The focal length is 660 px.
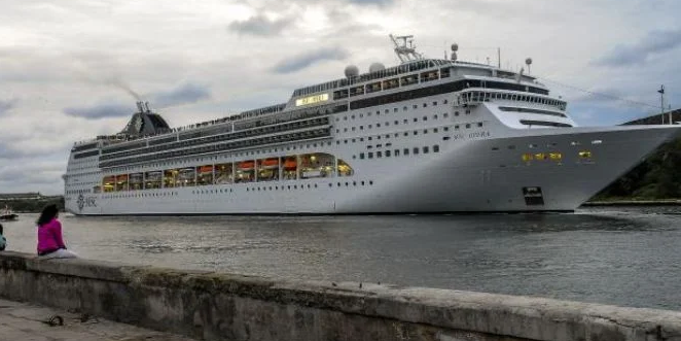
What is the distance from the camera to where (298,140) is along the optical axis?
237ft

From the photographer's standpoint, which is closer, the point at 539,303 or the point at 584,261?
the point at 539,303

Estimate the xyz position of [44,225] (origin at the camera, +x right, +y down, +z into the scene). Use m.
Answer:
(-4.58, 0.84, 10.22)

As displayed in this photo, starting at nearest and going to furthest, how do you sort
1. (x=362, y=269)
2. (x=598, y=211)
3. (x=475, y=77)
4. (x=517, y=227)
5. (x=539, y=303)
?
(x=539, y=303) < (x=362, y=269) < (x=517, y=227) < (x=475, y=77) < (x=598, y=211)

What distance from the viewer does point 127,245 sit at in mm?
39415

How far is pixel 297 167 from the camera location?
72600 millimetres

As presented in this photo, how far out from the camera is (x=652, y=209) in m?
79.9

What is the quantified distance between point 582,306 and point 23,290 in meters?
8.50

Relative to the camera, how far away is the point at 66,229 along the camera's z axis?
6890 cm

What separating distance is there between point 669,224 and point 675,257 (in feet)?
73.8

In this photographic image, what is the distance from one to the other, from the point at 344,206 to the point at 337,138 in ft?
24.3

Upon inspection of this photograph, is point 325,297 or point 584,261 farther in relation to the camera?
point 584,261

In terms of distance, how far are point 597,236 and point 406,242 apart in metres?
10.4

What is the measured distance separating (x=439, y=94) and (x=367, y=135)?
29.8 feet

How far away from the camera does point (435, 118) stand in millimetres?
57841

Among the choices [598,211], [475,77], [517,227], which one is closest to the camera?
[517,227]

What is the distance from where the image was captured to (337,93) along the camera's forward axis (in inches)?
2750

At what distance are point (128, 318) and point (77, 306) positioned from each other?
4.28 feet

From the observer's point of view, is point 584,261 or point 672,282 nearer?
point 672,282

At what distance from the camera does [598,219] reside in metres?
51.8

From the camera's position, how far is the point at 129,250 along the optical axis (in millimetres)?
35365

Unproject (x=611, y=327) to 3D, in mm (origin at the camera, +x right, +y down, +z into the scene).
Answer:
(1586, 915, 3881)

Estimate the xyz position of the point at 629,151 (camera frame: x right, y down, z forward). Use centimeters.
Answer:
(2207, -141, 5088)
